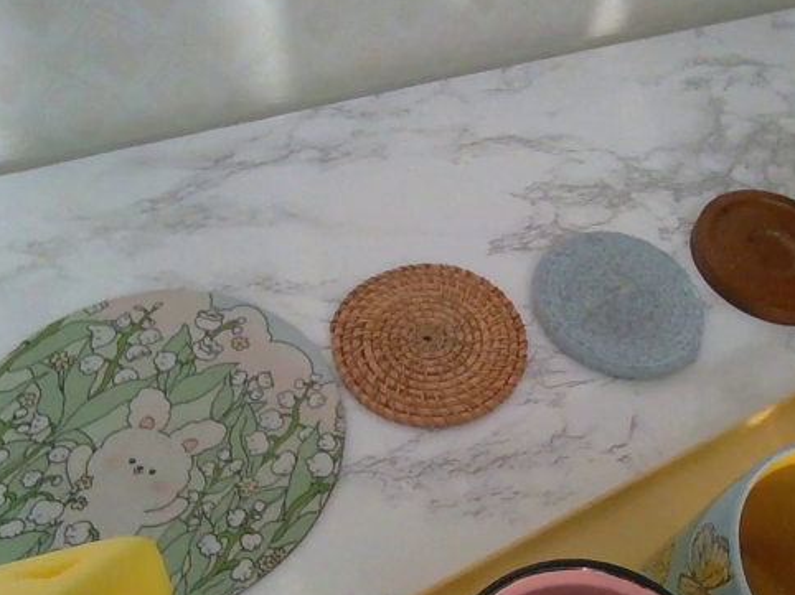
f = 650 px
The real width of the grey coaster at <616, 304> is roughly 10 cm.
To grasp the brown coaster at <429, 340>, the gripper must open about 11 cm.
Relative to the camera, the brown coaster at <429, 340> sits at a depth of 36 cm.
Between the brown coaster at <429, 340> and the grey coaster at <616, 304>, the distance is 11 cm.
